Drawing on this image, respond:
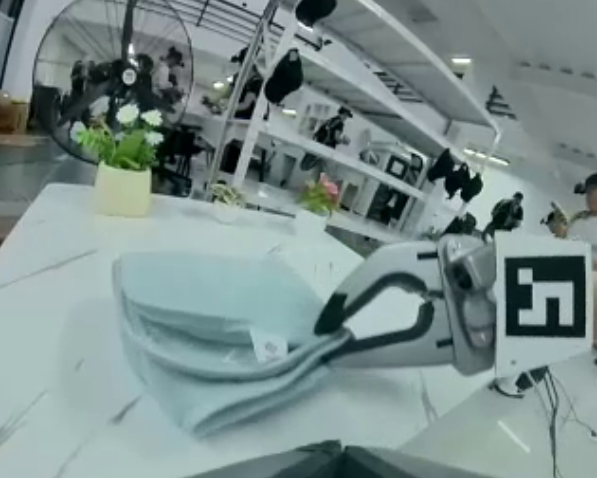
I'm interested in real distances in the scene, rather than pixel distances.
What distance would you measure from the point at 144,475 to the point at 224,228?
49.7cm

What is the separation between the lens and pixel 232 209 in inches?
23.99

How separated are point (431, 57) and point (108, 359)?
7.116 feet

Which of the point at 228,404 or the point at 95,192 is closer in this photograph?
the point at 228,404

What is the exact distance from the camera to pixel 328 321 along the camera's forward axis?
0.685ft

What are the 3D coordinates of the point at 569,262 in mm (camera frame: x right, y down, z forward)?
(159, 5, 127)

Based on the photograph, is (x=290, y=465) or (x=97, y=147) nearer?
(x=290, y=465)

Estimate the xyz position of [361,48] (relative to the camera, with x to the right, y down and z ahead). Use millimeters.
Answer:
(422, -1459, 2035)

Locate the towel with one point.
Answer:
[211, 330]

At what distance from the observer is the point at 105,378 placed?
0.562ft

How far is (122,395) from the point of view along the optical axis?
0.16m

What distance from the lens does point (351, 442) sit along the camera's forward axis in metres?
0.17

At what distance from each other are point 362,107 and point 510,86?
2.21m

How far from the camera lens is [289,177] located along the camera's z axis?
6028 millimetres

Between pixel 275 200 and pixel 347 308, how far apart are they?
1.52 metres

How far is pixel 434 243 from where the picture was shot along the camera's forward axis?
199mm

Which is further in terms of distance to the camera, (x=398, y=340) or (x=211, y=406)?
(x=398, y=340)

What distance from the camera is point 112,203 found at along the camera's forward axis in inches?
18.28
